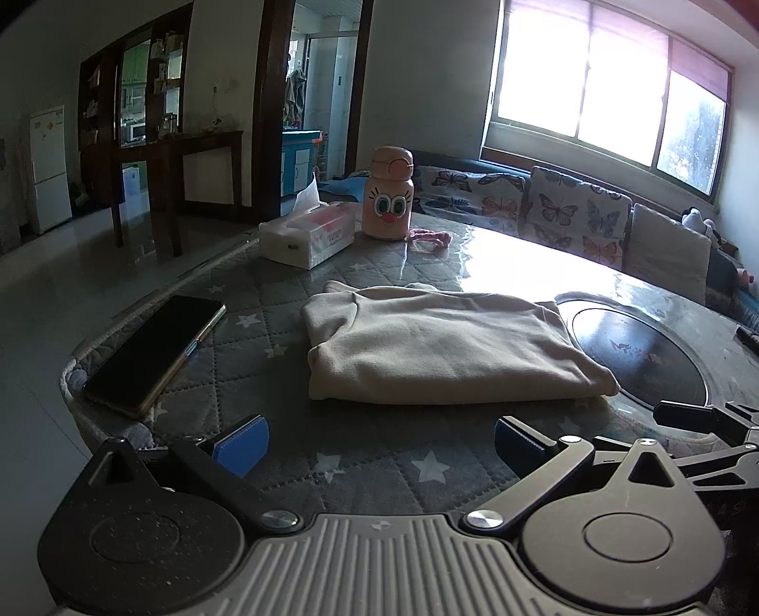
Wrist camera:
The width of the pink cartoon bottle is 79 mm.
Between the folded beige garment and the butterfly-print sofa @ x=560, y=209, the lens is nearest to the folded beige garment.
Between the quilted grey star-patterned table cover and the black phone, the greater distance from the camera belongs to the black phone.
The nearer to the camera, of the pink cartoon bottle and the tissue box, is the tissue box.
